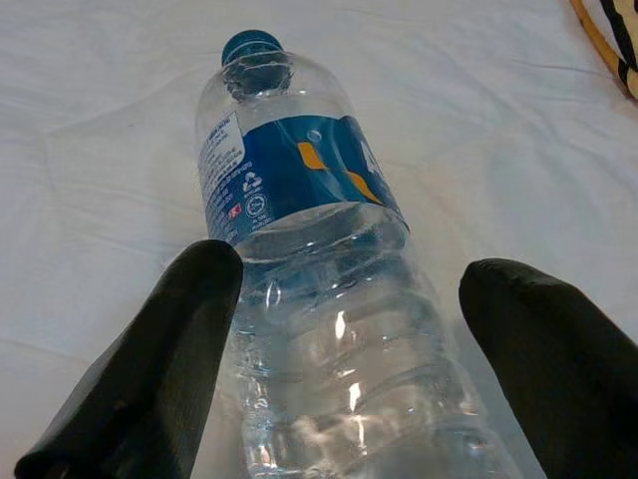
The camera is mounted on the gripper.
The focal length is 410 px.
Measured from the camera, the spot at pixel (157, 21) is 0.260 metres away.
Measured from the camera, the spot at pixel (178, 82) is 0.221 metres away.
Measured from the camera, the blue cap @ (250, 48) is 0.162 metres away.
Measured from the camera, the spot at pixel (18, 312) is 0.142 metres away.
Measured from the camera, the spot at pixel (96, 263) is 0.153 metres away.
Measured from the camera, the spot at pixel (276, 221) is 0.115 metres away.
